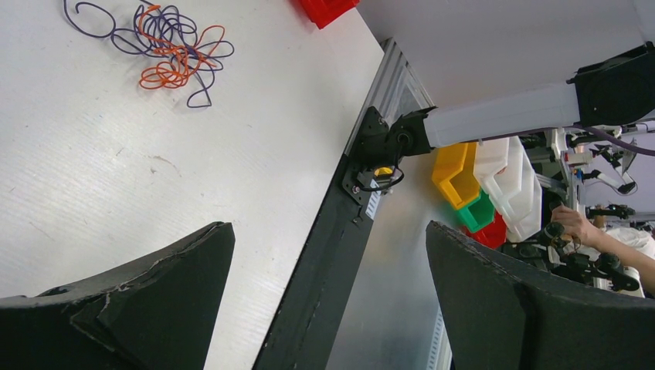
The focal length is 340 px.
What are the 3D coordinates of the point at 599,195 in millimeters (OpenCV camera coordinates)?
(2523, 66, 3121)

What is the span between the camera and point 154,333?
0.277 feet

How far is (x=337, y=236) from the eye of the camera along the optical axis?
1.846 ft

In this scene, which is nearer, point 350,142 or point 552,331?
point 552,331

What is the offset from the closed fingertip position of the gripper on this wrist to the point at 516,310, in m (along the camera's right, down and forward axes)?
(0.044, 0.010, -0.073)

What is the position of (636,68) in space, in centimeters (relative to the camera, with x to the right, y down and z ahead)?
(29.0, -11.4, 31.5)

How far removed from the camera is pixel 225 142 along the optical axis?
1.384ft

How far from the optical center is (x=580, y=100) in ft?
1.158

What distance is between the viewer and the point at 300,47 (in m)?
0.537

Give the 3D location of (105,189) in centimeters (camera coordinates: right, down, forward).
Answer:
(-22.0, 0.1, 32.2)

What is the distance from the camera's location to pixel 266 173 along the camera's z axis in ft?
1.528

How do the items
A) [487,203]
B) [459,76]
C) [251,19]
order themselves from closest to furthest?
1. [251,19]
2. [459,76]
3. [487,203]

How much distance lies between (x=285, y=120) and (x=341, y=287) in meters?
0.286

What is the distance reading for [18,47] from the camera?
28.4cm

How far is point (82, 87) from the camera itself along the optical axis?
0.315 meters

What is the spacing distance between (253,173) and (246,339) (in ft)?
0.700

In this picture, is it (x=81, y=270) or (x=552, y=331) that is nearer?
(x=552, y=331)

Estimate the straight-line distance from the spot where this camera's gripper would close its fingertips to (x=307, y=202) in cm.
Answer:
37.1

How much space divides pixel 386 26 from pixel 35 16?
625 mm

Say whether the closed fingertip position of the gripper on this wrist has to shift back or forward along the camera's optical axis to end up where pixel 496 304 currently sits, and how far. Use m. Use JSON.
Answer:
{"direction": "back", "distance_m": 0.063}

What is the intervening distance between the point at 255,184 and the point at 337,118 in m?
0.215

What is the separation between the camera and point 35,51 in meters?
0.292

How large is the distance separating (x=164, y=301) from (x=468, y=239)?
0.097 m

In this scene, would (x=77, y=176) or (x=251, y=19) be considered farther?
(x=251, y=19)

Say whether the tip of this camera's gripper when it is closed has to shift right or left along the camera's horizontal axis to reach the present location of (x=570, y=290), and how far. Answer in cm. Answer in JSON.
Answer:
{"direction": "right", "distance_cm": 5.5}

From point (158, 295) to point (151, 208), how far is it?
302 millimetres

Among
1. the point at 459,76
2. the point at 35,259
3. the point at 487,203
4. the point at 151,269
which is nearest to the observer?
the point at 151,269
